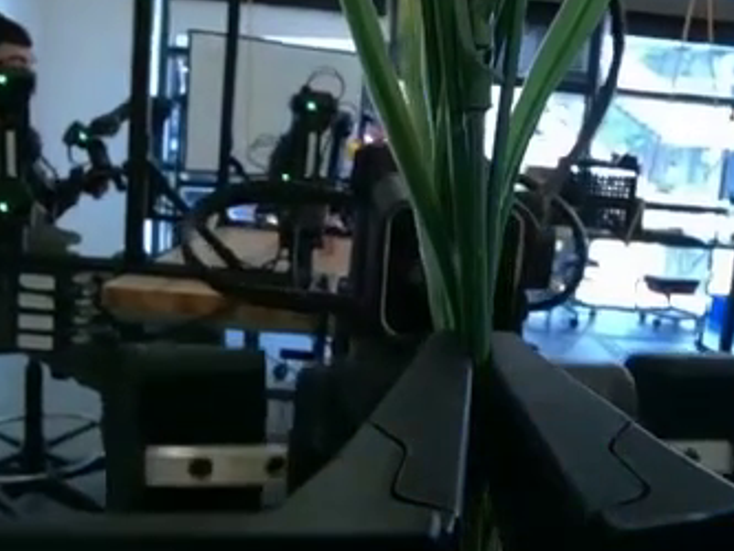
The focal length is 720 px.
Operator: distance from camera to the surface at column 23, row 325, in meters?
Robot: Somewhere near 1.612 m.
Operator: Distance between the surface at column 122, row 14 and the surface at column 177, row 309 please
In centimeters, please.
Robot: ~302.4 cm
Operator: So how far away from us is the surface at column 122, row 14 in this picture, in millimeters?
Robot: Estimated at 3936 mm.
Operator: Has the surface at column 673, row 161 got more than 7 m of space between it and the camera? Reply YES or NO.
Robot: NO
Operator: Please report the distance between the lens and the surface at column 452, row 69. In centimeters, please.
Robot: Its depth is about 10.9 cm.
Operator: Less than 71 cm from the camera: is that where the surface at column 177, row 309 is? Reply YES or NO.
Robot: NO
